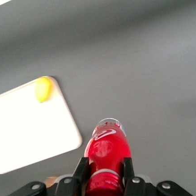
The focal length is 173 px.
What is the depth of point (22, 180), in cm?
64.4
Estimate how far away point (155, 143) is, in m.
0.579
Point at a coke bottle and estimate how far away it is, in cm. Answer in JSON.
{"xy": [107, 154], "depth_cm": 14.7}
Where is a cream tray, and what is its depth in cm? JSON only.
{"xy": [19, 127], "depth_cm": 59.8}
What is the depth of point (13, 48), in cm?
54.3
